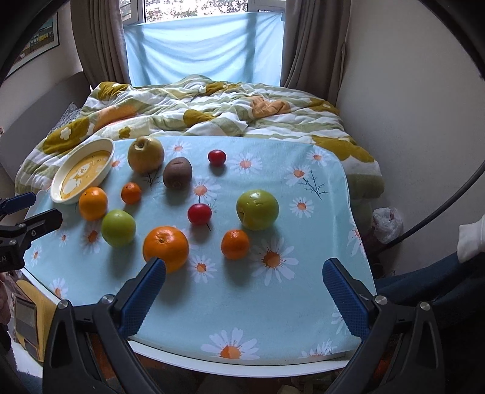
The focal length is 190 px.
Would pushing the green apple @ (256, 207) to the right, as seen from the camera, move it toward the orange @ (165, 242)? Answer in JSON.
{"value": "no"}

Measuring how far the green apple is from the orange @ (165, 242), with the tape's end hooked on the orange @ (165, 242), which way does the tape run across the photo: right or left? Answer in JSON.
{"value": "right"}

